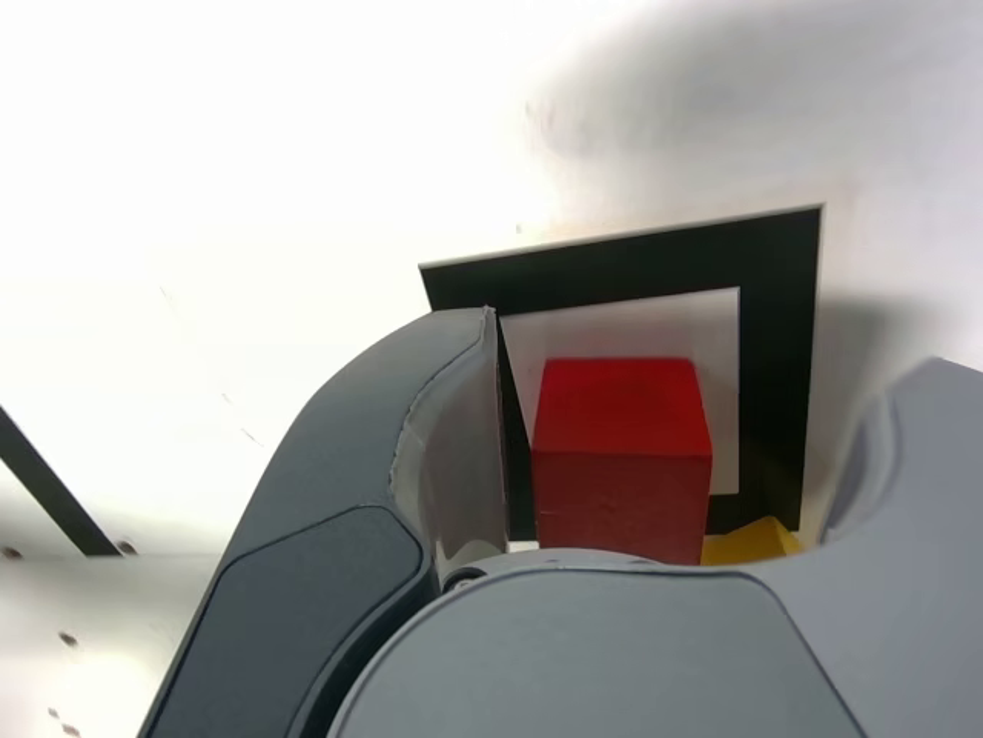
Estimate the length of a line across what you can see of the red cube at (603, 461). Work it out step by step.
Actual span ≈ 3.9 cm
Edge pixels: (532, 461), (711, 461)
Span in pixels = 711 − 532 = 179 px
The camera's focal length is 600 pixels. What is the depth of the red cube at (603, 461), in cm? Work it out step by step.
Distance = focal length × actual span / span in pixels = 600 × 3.9 / 179 = 13.1 cm
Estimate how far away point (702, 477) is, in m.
0.132
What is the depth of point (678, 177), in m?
0.136
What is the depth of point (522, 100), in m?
0.132
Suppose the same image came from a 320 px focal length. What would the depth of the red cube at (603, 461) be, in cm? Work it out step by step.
Distance = focal length × actual span / span in pixels = 320 × 3.9 / 179 = 7.0 cm
